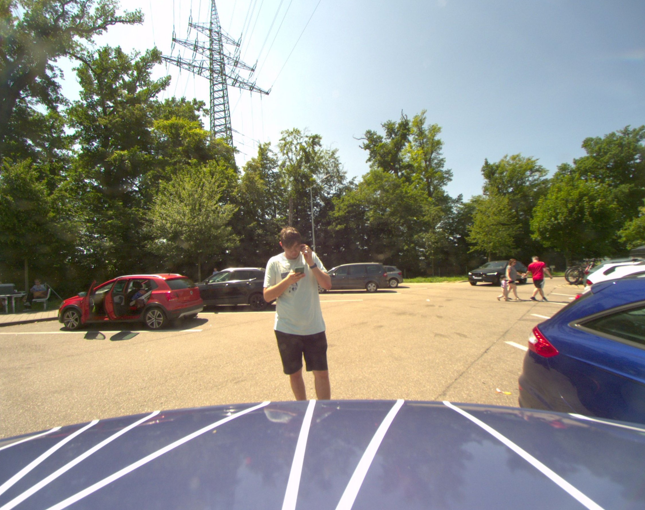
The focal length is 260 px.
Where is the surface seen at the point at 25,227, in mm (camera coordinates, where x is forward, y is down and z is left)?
(11592, -1244, 13673)

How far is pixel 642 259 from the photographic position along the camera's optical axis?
788cm

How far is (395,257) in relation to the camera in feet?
98.4

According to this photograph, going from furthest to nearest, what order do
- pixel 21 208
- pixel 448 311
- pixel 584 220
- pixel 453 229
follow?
pixel 453 229, pixel 584 220, pixel 21 208, pixel 448 311

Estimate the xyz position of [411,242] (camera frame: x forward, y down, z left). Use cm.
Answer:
(2959, -138, -991)

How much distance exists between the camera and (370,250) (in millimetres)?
28792

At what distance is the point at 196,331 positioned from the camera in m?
6.96

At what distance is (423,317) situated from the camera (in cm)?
815

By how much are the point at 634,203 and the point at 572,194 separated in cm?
3807

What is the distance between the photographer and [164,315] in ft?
21.3

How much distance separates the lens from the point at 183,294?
7.16 metres

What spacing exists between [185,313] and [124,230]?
1720cm

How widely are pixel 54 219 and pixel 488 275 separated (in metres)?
23.8

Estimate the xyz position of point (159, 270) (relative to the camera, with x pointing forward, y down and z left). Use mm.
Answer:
(20207, 1274, 12989)

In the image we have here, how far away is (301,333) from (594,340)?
6.14 feet

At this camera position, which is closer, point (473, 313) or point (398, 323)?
point (398, 323)

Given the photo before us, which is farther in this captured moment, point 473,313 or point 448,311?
point 448,311

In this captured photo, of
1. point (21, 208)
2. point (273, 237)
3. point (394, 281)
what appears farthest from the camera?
point (273, 237)

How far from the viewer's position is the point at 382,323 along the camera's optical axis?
293 inches

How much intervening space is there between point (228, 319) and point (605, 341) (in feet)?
28.5

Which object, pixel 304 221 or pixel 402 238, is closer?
pixel 402 238

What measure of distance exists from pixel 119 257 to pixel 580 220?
1539 inches

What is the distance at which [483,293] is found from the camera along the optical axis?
14106 mm
